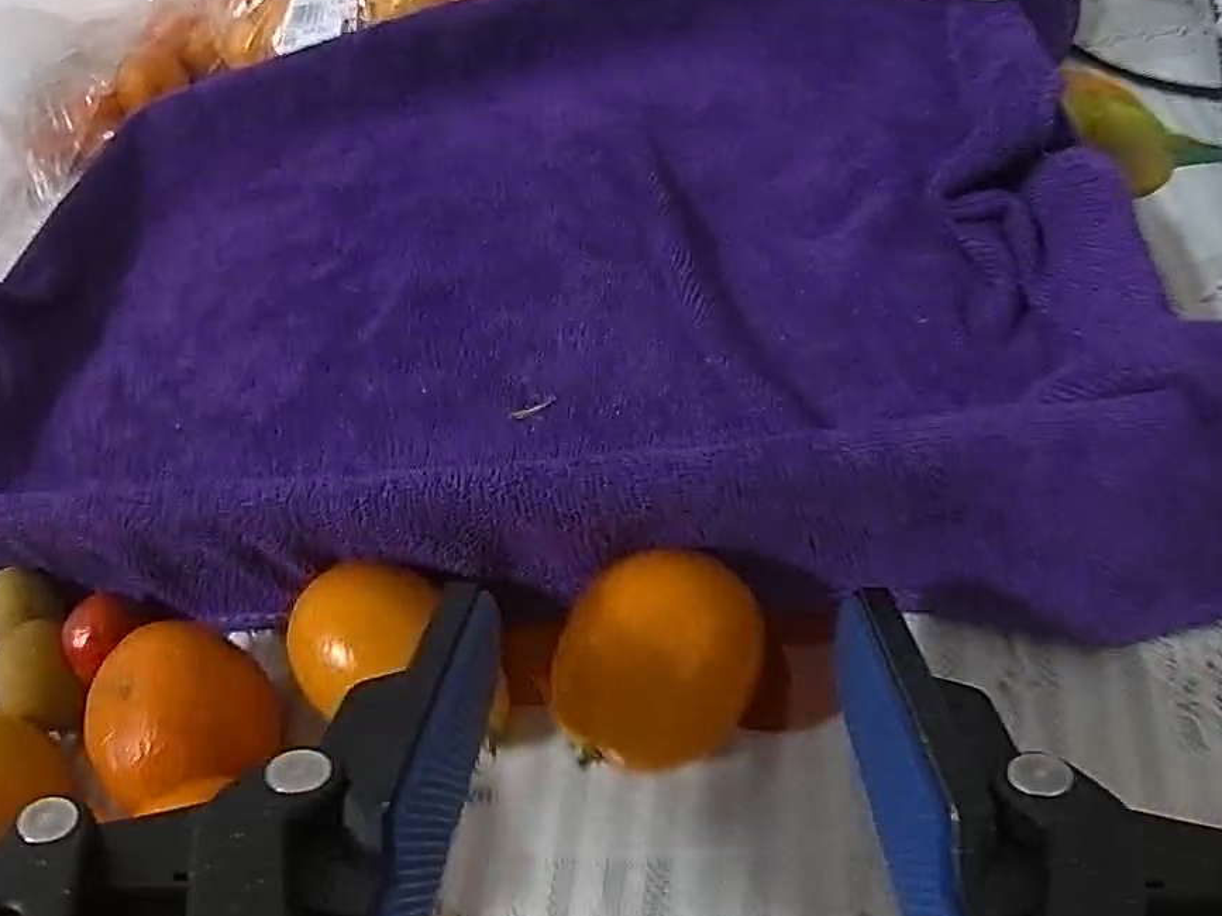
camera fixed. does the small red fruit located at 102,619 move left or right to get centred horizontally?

right

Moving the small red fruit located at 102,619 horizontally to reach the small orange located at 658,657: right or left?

right

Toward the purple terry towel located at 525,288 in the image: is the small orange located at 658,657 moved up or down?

up

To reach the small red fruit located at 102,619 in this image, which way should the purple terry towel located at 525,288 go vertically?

down

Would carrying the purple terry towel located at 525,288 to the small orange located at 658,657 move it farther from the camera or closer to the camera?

closer

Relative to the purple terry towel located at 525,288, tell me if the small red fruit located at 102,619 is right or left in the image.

left

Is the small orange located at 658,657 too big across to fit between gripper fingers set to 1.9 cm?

yes

